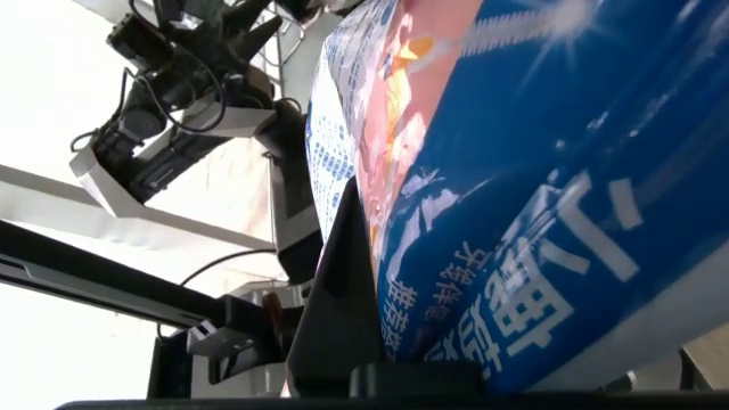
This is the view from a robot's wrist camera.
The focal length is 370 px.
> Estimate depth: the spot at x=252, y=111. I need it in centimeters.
58.7 cm.
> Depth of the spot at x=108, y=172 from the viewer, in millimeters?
608 mm.
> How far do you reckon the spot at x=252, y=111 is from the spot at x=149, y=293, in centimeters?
32.8 cm.
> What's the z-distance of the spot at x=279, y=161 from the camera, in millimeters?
653 mm.
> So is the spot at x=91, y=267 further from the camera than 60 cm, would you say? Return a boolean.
False
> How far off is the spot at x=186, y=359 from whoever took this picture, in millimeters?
537 mm.
